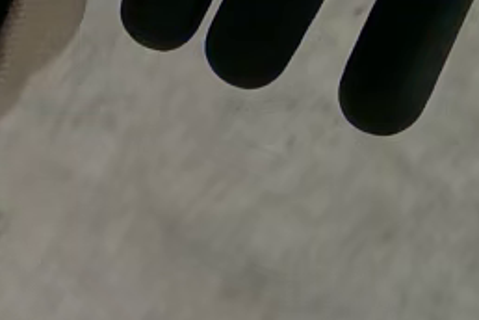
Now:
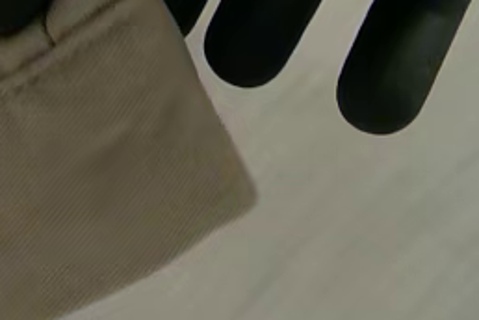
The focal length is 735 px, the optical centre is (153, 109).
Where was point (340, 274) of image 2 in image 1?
out of view
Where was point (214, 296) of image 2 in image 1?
hidden
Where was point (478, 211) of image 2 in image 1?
out of view
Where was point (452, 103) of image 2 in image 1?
out of view
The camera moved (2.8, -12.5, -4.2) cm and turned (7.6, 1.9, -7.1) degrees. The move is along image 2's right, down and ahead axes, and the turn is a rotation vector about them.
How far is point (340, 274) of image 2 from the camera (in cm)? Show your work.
In image 1: out of view, so can't triangulate
Depth by eye ~ 57.7 cm
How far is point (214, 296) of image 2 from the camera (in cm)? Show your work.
In image 1: hidden, so can't triangulate
Depth by eye ~ 58.3 cm
